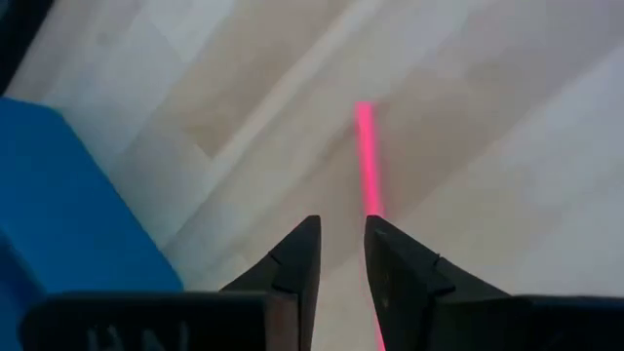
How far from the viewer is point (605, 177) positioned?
0.421 feet

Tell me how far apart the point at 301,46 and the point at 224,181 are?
3.24 inches

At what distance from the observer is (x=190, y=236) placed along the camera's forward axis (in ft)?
0.61

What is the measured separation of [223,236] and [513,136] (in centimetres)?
15.4

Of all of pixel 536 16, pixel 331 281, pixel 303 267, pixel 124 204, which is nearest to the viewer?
pixel 303 267

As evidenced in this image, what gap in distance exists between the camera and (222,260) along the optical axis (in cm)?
18.3

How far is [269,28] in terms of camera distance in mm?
157

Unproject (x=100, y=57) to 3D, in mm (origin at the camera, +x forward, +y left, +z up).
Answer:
(187, 128, 73)

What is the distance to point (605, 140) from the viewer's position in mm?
127

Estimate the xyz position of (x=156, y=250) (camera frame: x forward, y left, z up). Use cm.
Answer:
(19.3, 9.7, -4.4)

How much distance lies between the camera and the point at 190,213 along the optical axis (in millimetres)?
184

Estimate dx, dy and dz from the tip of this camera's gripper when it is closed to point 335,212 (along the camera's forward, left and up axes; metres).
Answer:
(0.051, -0.001, 0.002)

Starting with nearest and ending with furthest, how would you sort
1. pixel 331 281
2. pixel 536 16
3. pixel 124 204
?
pixel 536 16 → pixel 331 281 → pixel 124 204

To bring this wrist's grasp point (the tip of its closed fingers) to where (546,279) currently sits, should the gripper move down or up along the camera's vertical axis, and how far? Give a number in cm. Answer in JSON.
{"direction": "down", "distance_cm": 2.6}

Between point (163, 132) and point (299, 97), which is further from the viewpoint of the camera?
point (163, 132)

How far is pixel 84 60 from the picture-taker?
7.49 inches

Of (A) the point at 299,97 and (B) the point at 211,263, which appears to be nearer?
(A) the point at 299,97

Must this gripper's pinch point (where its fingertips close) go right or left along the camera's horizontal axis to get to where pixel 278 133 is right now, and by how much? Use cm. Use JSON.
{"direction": "left", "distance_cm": 2.9}

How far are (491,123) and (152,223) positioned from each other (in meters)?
0.19

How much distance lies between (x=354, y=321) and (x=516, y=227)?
0.09 metres

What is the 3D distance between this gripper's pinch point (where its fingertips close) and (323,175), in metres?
0.06

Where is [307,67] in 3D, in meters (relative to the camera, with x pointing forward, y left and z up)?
(0.155, 0.004, 0.055)

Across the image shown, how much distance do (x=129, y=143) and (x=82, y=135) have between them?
37mm

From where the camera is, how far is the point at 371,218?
103 millimetres

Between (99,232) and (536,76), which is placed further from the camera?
(99,232)

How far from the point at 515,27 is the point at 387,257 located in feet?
0.38

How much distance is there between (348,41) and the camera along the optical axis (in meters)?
0.15
